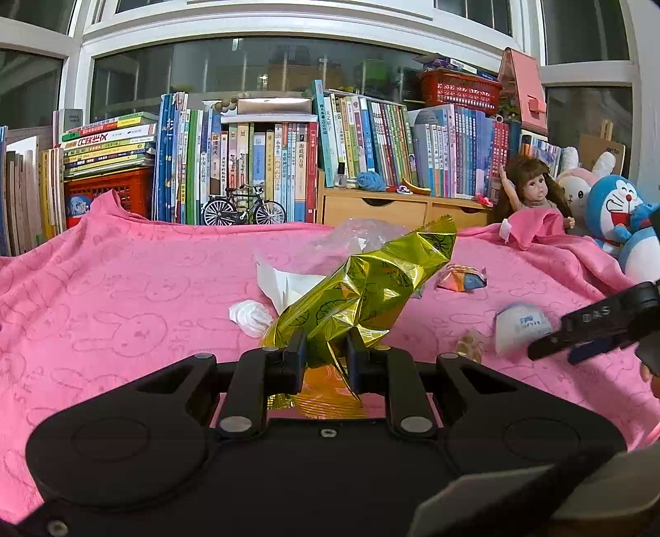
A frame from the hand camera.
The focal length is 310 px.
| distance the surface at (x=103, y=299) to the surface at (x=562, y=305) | 25.1 inches |
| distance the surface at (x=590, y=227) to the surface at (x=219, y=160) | 31.1 inches |
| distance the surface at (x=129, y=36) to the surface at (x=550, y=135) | 51.6 inches |
